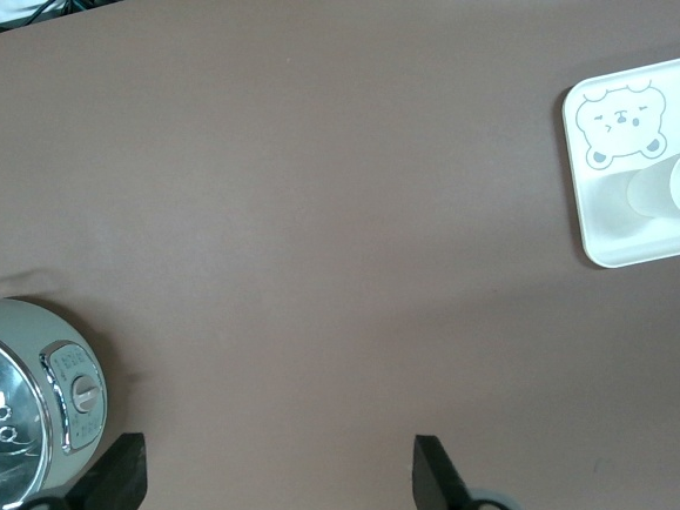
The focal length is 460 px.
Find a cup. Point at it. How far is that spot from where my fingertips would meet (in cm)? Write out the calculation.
Where the fingertips would meet: at (279, 459), depth ~ 16.4 cm
Cup: at (654, 185), depth ~ 49.9 cm
Forward = object depth - fingertip depth = 49.9 - 16.4 = 33.5 cm
Right of the fingertips ~ 39.4 cm
Down from the fingertips ~ -17.5 cm
Distance = sqrt(forward**2 + right**2 + down**2) = sqrt(33.5**2 + 39.4**2 + (-17.5)**2) = 54.6 cm
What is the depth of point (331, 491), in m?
0.584
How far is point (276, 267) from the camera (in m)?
0.561
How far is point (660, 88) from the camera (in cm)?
52.3
